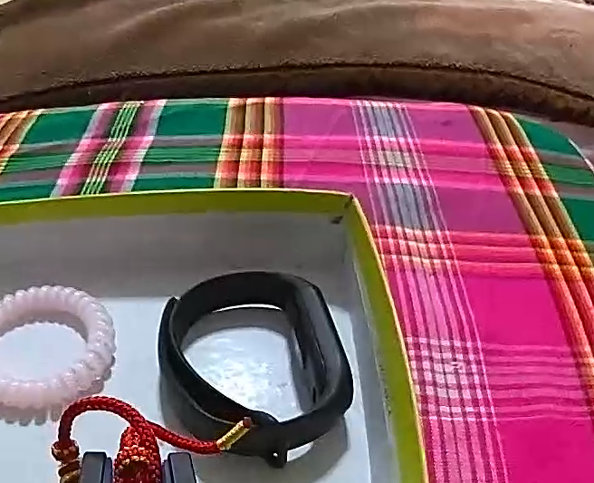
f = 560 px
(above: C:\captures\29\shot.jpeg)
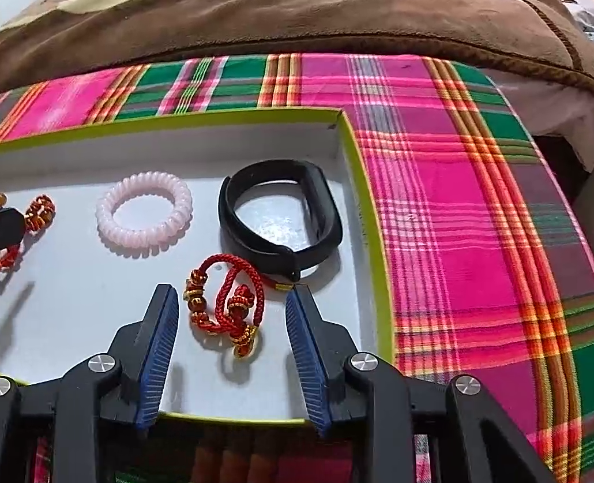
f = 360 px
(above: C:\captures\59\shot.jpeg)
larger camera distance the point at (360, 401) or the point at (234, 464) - The point at (234, 464)
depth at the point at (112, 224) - 17 cm
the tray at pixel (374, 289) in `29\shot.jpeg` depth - 17 cm
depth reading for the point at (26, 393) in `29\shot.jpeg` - 15 cm
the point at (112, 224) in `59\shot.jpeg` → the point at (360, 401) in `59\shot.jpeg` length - 15 cm
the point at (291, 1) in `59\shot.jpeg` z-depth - 55 cm
